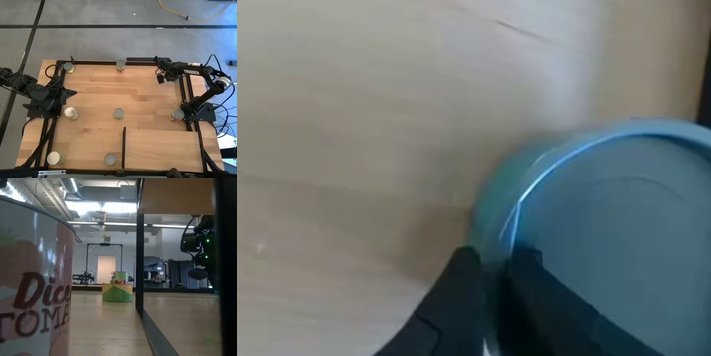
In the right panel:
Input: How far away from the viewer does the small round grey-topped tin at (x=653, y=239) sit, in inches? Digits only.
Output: 4.6
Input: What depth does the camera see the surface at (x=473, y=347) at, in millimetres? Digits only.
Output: 63
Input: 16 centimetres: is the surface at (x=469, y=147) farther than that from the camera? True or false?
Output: False
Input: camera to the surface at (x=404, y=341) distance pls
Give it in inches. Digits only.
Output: 2.5
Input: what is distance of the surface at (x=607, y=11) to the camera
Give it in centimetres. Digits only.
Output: 12.8
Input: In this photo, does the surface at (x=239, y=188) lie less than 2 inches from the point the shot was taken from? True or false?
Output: False
